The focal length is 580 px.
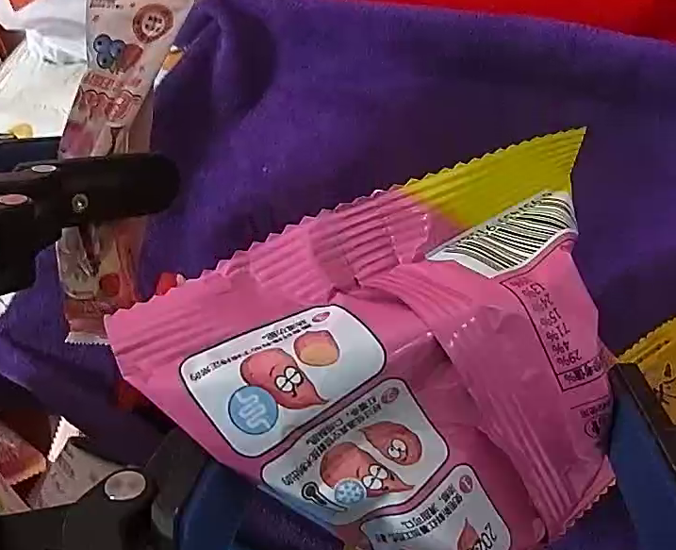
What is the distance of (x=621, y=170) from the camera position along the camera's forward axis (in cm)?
20.0

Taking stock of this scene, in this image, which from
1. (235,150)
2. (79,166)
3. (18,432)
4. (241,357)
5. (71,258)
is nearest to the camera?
(241,357)

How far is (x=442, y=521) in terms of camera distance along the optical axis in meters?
0.09

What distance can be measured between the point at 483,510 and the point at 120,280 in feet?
0.42

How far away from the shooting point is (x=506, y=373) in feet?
0.30

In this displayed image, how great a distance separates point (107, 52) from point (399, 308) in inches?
5.43

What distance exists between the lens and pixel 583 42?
0.20m

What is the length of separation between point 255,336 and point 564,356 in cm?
5.2

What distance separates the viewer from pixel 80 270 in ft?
0.56

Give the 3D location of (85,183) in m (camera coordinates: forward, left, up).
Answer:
(0.144, 0.069, 0.023)

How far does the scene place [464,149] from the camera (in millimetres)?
227

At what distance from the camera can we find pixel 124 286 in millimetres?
173

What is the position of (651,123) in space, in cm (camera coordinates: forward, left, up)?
(20.2, -12.4, 6.0)

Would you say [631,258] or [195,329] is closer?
[195,329]

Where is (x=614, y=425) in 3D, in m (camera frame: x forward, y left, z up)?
(0.099, -0.051, -0.030)

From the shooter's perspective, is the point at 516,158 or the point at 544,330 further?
the point at 516,158

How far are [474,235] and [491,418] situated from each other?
3.6 centimetres

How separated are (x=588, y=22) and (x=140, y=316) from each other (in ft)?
0.68

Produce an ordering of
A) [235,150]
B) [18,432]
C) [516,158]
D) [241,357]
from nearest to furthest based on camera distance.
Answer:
[241,357]
[516,158]
[18,432]
[235,150]

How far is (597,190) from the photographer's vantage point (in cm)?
20.1

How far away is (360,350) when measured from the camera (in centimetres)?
8.8

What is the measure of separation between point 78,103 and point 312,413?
137 mm

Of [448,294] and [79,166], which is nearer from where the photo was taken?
[448,294]
